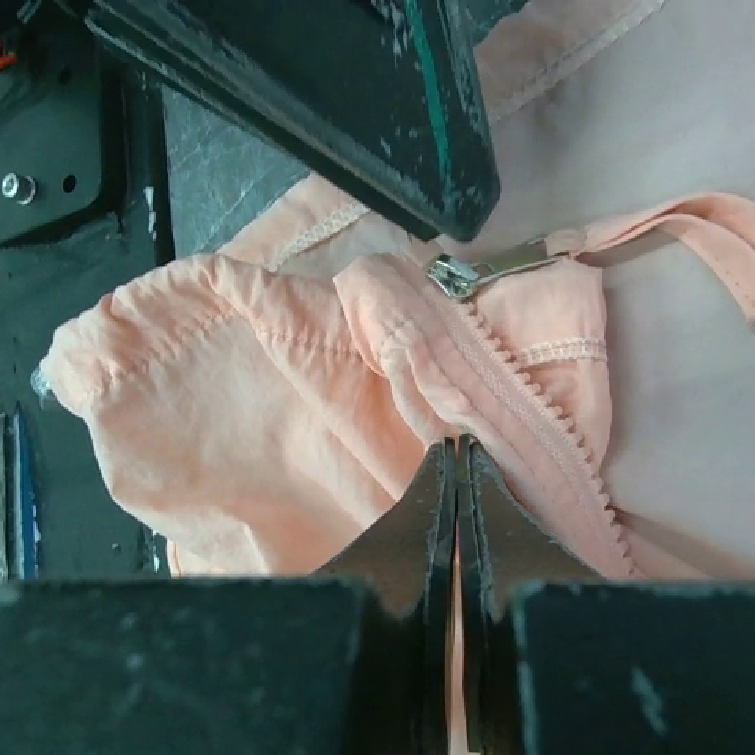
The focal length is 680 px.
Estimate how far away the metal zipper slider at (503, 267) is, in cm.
15.4
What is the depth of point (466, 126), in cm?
12.1
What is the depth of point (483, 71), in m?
0.174
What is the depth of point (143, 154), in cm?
22.0
